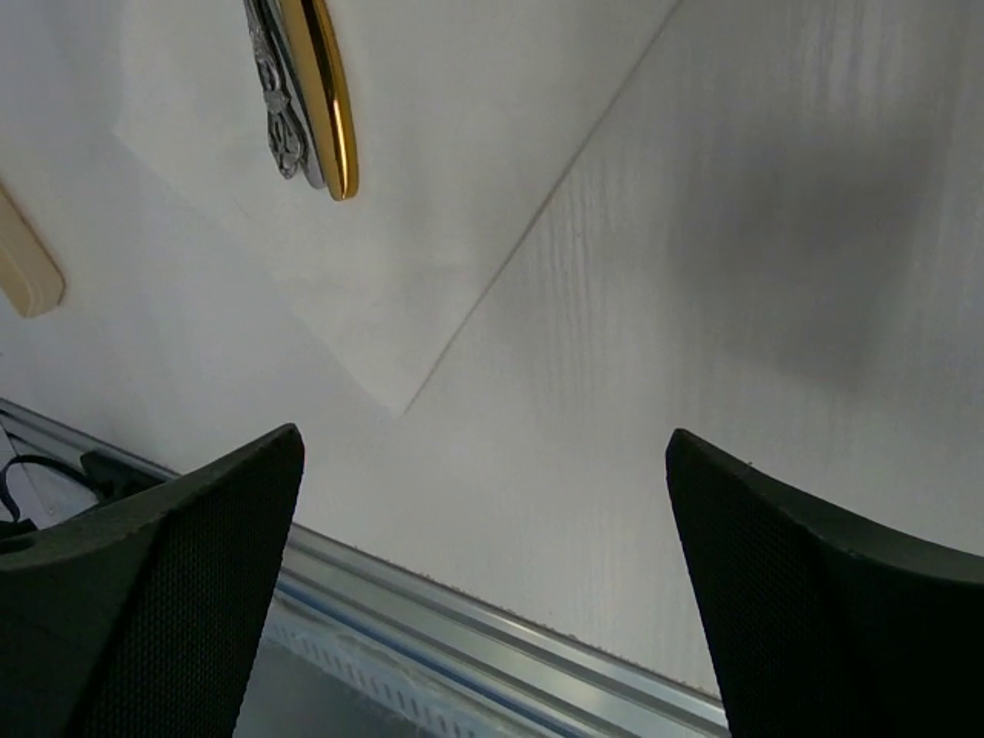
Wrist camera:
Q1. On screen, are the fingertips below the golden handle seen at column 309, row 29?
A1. yes

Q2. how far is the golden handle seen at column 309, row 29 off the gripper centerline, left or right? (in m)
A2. left: 0.060 m

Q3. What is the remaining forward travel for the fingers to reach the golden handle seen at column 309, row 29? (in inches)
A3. 5.2 in

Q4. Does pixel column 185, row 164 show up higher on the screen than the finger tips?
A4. yes

